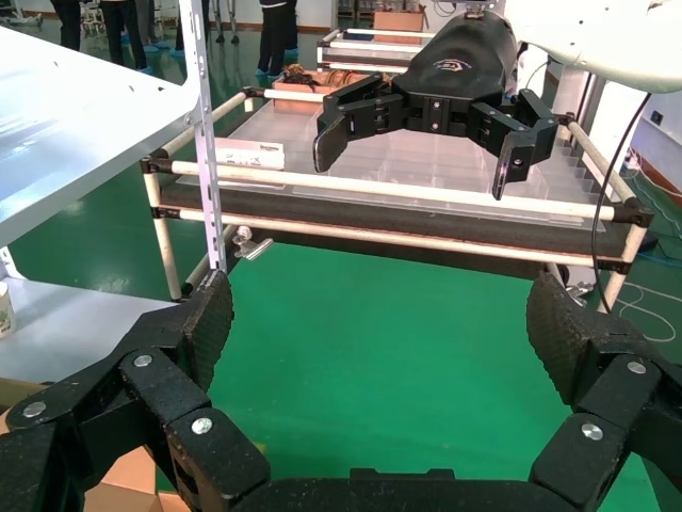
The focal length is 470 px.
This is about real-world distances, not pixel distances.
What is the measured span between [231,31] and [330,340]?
4.84 meters

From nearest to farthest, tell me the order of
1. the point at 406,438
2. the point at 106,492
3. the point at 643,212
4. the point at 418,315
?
the point at 106,492, the point at 406,438, the point at 418,315, the point at 643,212

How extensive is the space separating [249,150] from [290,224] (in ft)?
0.61

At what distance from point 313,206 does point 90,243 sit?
1.71 metres

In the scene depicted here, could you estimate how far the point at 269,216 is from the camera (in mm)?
1017

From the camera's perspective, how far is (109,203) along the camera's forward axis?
2576 millimetres

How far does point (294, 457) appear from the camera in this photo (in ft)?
1.56

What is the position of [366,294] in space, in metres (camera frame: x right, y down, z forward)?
(0.038, 0.058, 0.695)

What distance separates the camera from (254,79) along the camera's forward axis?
3726 mm

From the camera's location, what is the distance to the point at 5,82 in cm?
58.0

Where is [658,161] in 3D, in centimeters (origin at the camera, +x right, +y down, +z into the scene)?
(208.5, -62.1, 296.1)

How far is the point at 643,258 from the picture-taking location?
7.268 ft

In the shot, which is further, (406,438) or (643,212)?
(643,212)

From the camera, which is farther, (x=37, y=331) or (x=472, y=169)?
(x=472, y=169)

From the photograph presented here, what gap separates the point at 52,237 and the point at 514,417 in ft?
7.90

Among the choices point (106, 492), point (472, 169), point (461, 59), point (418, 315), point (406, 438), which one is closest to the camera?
point (461, 59)

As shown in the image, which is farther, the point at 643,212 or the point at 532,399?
the point at 643,212

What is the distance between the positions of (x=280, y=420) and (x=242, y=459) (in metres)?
0.46

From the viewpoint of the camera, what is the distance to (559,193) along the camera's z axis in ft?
3.35

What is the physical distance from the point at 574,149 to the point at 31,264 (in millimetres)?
2239

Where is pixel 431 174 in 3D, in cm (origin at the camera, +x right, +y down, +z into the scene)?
(21.5, -19.5, 110.3)

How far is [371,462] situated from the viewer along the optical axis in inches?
18.66

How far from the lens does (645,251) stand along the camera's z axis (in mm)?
2275
